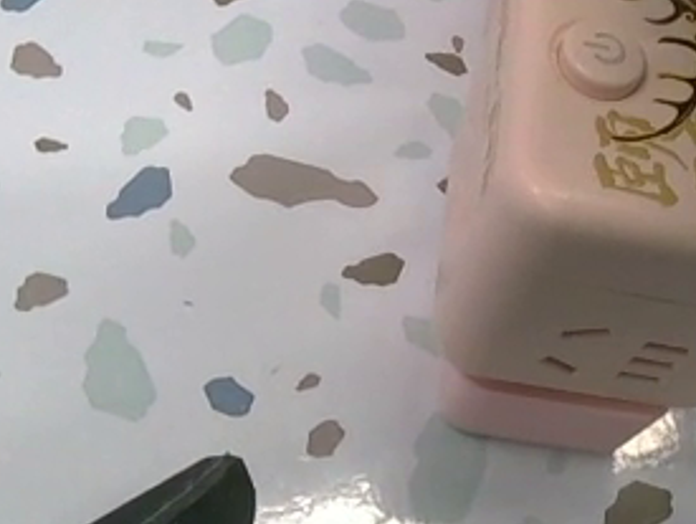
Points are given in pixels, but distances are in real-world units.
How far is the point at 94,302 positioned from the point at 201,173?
3.7 cm

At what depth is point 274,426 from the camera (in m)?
0.200

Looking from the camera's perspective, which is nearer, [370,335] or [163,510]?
[163,510]

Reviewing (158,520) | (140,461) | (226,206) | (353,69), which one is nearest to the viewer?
(158,520)

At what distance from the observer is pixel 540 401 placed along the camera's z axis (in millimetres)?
179

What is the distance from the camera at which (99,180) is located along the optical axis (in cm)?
22.2

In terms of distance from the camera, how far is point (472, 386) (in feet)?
0.592

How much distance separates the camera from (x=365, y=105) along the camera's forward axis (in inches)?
9.38

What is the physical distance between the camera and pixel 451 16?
25.3 cm

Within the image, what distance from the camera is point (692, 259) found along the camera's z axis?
0.130 metres

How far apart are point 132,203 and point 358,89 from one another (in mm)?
58

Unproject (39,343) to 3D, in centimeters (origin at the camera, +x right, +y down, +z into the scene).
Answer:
(-5.8, 1.6, 20.5)

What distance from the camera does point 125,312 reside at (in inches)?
8.23

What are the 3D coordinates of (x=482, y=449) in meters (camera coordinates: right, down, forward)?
(0.028, 0.039, 0.201)

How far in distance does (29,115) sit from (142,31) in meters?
0.033

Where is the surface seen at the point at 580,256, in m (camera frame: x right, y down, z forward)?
(0.032, -0.001, 0.134)

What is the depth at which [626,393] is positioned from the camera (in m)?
0.169

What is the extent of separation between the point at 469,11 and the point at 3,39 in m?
0.107

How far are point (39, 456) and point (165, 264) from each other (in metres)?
0.046

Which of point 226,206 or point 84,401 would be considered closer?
point 84,401

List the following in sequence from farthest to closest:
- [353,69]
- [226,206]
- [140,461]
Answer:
[353,69]
[226,206]
[140,461]

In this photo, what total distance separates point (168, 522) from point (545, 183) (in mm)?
64
